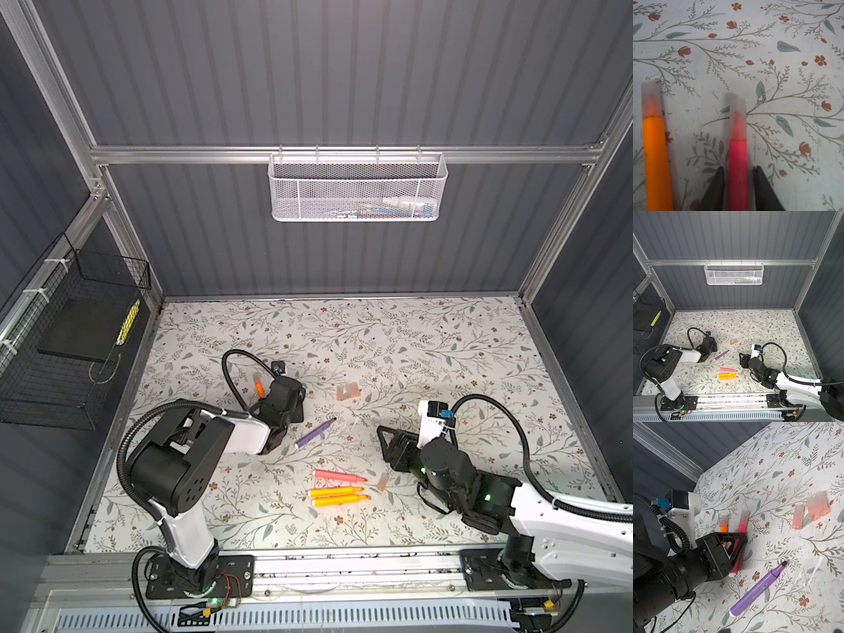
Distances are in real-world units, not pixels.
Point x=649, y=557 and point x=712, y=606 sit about 17 centimeters from each other.
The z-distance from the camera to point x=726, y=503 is 53 centimeters.
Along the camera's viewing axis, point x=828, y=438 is 32 centimeters out.
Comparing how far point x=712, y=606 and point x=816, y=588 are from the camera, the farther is point x=712, y=606.
